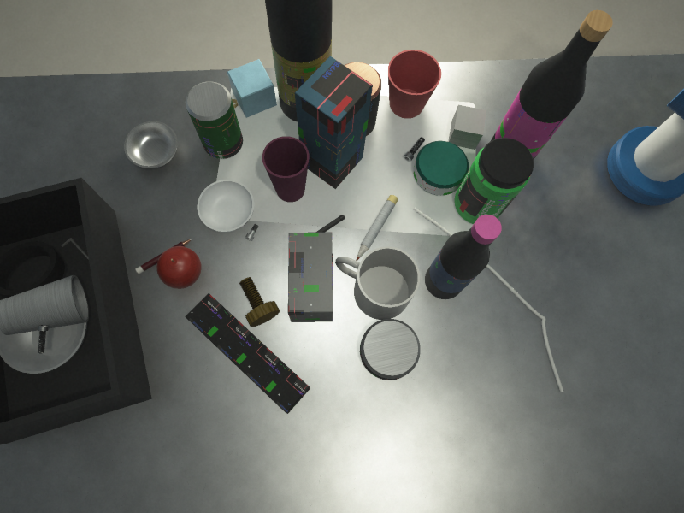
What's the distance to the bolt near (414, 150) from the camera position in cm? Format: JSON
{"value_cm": 85.9}
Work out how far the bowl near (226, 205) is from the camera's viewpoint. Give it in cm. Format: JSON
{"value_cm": 82.7}
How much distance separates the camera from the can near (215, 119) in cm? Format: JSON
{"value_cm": 74.5}
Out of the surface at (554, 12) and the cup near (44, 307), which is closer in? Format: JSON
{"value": "cup near (44, 307)"}
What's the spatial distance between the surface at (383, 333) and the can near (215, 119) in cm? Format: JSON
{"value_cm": 38.9}
